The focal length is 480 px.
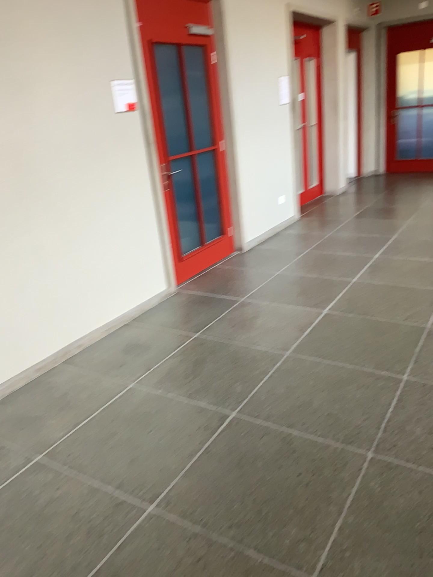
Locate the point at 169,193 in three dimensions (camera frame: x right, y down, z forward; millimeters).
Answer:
(-413, -796, 4129)

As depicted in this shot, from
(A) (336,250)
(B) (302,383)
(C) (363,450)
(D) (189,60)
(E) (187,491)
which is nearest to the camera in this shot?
(E) (187,491)

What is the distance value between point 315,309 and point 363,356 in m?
0.77

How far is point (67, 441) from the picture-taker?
2.39m

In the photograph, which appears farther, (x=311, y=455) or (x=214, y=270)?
(x=214, y=270)

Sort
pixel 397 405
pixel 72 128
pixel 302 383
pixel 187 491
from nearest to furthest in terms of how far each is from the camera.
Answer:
pixel 187 491, pixel 397 405, pixel 302 383, pixel 72 128

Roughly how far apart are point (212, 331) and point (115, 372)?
77 centimetres

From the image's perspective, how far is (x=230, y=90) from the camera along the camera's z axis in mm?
4641

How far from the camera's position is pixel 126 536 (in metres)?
1.82

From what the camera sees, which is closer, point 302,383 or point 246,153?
point 302,383

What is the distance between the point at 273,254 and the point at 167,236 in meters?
1.27

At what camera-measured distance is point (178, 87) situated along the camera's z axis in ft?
13.7

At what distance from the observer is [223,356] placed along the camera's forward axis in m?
3.07

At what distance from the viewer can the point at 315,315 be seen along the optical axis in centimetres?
350

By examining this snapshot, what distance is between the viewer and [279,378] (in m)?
2.75

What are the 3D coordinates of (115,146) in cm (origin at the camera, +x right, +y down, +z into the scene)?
(-73, -101, 346)

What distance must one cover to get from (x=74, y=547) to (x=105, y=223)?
222 cm

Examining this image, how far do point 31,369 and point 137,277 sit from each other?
44.9 inches

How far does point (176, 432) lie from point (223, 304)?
160 centimetres

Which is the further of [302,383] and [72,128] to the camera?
[72,128]

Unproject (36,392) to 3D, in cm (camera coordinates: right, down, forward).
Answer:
(-107, 62, 285)

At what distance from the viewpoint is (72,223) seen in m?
3.20

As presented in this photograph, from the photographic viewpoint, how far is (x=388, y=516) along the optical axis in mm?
1803
